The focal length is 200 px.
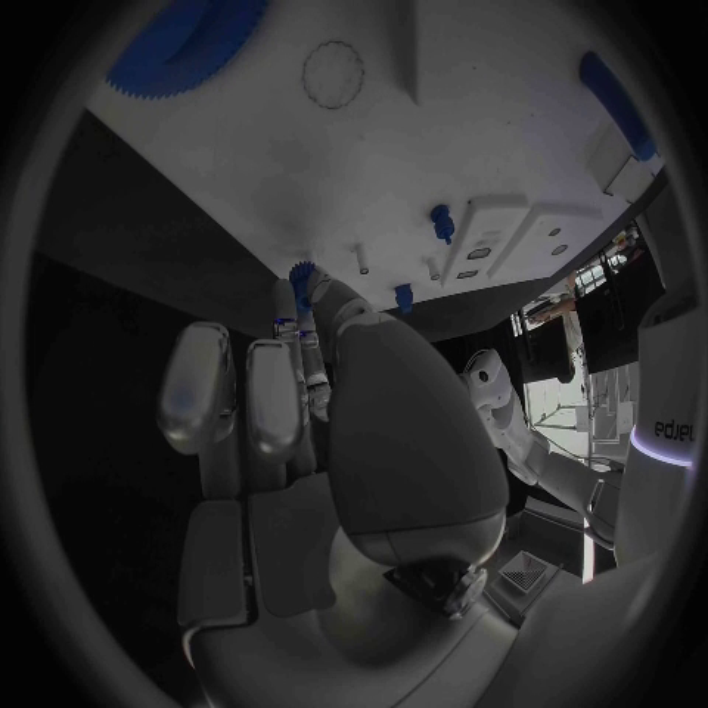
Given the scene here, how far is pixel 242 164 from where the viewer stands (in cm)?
6.9

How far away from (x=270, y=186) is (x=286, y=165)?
0.55 inches

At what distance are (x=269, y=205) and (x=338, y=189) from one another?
4.0 cm

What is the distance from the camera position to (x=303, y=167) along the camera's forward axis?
8.0 centimetres

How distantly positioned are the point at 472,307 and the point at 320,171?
0.355 meters

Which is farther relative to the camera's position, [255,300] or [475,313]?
[475,313]

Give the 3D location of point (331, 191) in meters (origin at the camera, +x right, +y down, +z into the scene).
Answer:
(-0.010, -0.073, 0.096)

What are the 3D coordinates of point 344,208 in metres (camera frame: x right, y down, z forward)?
(-0.003, -0.072, 0.109)

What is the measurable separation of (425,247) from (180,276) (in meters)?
0.214

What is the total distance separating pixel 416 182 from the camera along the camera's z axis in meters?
0.095

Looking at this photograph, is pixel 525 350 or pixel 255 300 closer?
pixel 255 300

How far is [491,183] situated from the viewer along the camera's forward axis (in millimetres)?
91

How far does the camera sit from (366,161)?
82mm

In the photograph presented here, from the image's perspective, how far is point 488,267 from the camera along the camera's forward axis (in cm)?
18.8

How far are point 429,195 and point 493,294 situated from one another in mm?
265

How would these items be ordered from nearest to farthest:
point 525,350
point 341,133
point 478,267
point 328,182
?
point 341,133, point 328,182, point 478,267, point 525,350

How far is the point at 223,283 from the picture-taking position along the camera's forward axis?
15.7cm

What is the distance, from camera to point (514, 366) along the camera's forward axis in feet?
4.043

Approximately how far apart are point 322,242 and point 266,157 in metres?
0.069

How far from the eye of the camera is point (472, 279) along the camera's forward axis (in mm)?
215

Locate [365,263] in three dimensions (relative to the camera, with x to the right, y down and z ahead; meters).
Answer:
(0.012, -0.055, 0.142)

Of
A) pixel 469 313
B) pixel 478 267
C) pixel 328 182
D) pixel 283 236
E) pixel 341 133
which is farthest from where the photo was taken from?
pixel 469 313

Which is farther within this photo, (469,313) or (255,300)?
(469,313)
